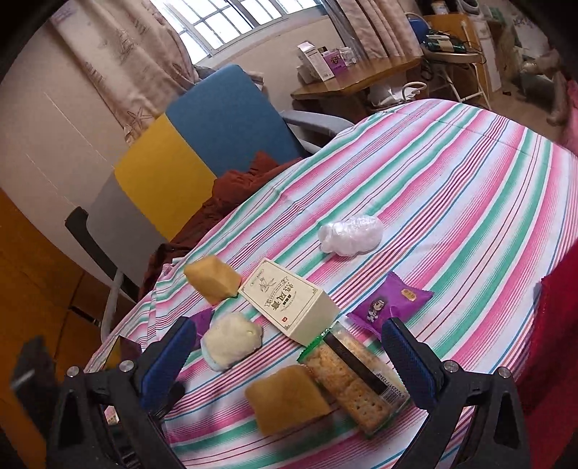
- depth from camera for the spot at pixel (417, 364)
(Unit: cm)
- 6.9 cm
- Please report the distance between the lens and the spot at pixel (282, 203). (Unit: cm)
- 38.4 cm
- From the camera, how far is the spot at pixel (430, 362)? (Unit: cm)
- 6.5 cm
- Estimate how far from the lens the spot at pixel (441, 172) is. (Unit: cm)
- 24.4 cm
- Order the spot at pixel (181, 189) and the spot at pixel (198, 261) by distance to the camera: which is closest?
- The spot at pixel (198, 261)
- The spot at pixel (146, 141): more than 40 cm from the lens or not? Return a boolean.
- True
